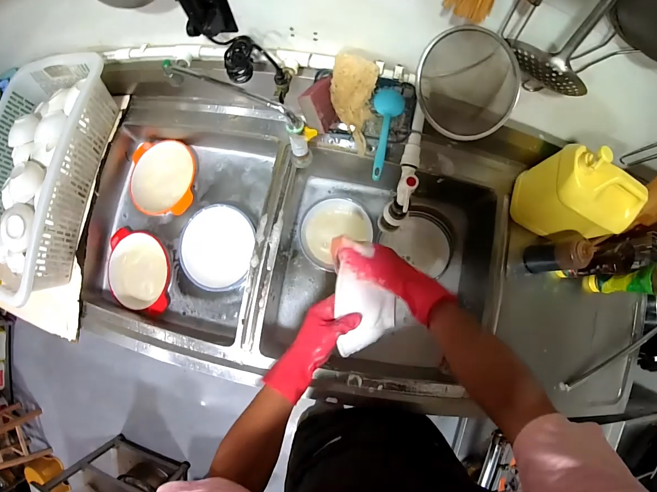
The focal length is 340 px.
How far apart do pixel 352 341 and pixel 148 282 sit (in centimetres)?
59.2

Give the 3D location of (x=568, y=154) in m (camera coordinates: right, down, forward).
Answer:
(0.424, -0.169, 0.481)

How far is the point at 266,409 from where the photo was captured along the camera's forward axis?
440 millimetres

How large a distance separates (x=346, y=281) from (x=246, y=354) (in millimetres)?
274

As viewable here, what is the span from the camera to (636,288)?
474 mm

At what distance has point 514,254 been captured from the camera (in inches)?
27.06

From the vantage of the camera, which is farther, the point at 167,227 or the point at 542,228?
the point at 167,227

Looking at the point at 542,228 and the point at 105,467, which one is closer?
the point at 542,228

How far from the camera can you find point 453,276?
0.879m

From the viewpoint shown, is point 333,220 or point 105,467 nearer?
point 333,220

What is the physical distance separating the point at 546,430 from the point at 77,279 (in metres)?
0.955

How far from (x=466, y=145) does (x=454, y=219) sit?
23.9 centimetres

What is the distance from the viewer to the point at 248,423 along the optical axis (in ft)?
1.395

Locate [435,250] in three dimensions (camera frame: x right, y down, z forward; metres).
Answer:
(0.296, 0.012, 0.915)

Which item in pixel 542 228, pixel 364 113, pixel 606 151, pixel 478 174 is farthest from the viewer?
pixel 478 174

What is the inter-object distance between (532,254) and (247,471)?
2.366 ft

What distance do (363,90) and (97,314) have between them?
2.554ft

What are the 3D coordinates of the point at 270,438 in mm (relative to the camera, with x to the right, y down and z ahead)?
(-87, 272, 423)

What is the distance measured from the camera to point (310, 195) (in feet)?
2.976

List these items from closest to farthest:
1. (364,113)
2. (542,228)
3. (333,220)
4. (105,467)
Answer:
(364,113) < (542,228) < (333,220) < (105,467)

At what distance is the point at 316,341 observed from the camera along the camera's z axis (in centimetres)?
49.7

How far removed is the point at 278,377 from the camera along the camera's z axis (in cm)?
47.9

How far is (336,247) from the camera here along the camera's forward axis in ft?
1.901
